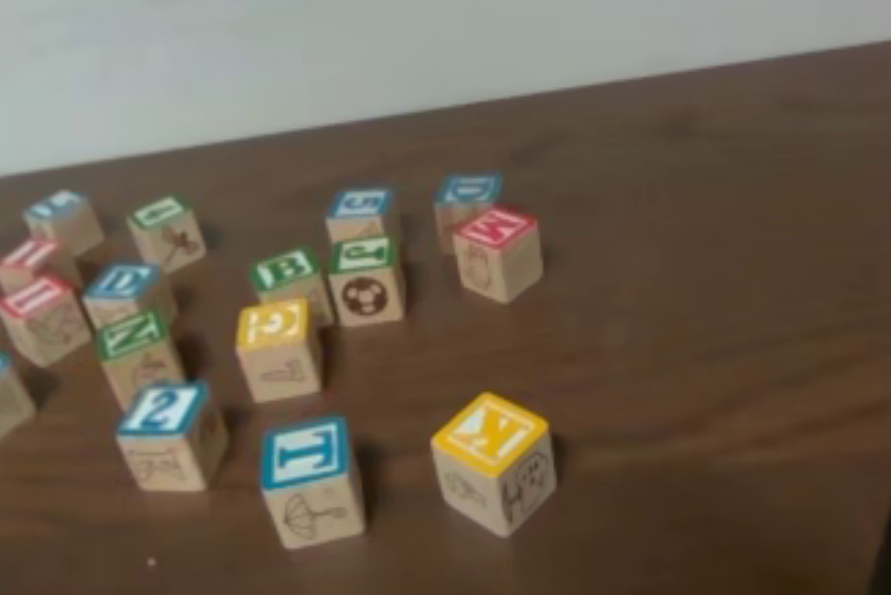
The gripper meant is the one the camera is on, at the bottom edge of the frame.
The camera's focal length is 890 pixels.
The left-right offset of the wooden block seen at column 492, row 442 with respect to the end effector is 25 millimeters to the right.
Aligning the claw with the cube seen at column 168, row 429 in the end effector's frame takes 93 millimeters to the left and 130 millimeters down.
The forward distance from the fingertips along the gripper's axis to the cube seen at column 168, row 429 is 200 millimeters.
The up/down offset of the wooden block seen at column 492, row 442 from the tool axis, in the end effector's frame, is 111 millimeters down.
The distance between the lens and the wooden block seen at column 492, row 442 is 294 millimeters.
